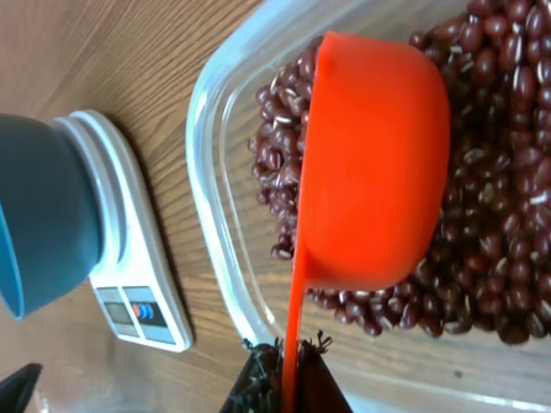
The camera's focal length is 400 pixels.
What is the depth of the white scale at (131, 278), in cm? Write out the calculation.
Real size ≈ 21.5 cm
Edges: (80, 111), (153, 347)
Size in the image = √((153 − 80)² + (347 − 111)²) = 247 px
Distance from the camera = focal length × real size / size in the image = 400 × 21.5 / 247 = 34.8 cm
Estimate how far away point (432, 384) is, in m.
0.181
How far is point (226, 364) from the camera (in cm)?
31.0
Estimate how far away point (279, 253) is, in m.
0.154
